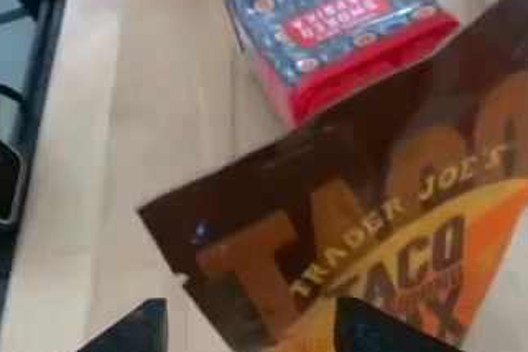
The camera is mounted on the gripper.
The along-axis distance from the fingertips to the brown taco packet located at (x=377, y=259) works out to 0.7 cm.
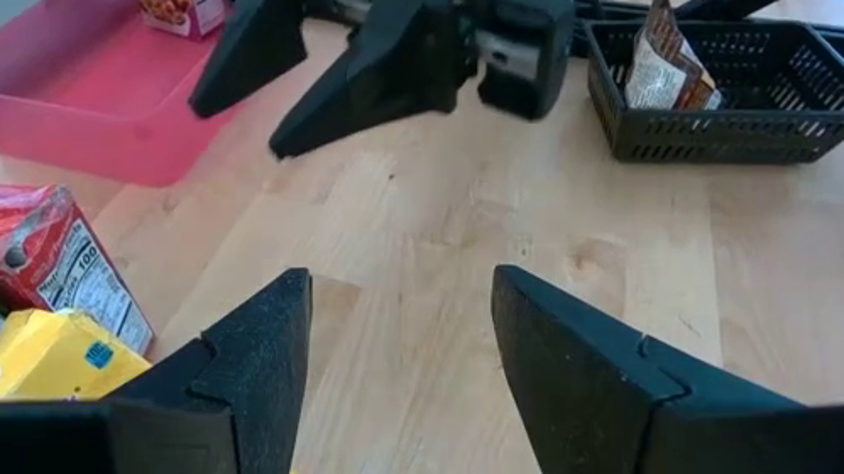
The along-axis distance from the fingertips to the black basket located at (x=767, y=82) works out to 32.0 cm.
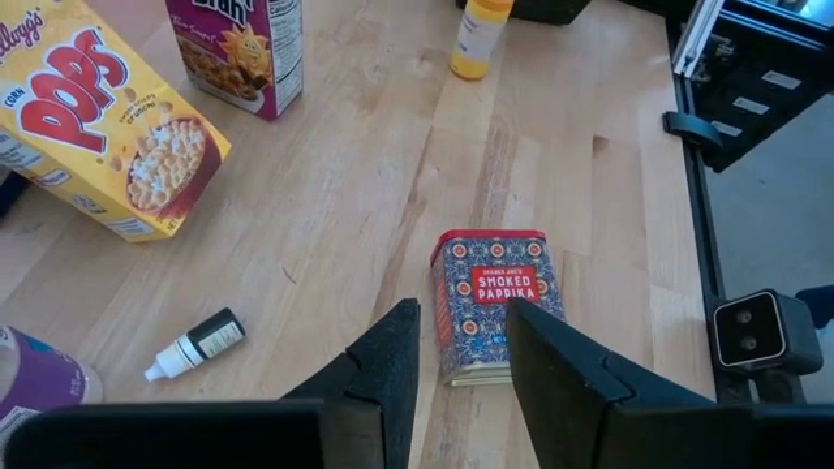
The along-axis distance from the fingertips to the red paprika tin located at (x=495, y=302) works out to 10.7 cm.
